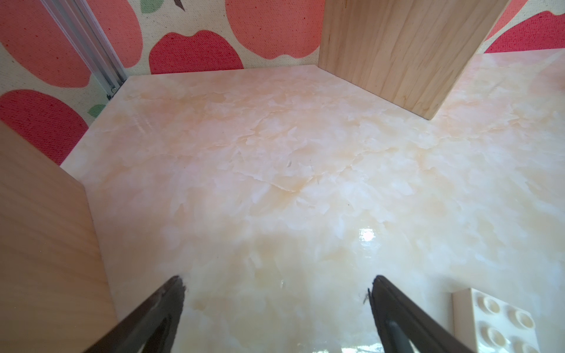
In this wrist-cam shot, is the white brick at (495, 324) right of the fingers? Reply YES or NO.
YES
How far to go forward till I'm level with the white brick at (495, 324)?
~0.5 centimetres
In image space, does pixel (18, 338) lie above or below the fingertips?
below
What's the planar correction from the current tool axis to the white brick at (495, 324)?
right: 13.0 centimetres, down: 4.1 centimetres
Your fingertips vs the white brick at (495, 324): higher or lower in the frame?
higher
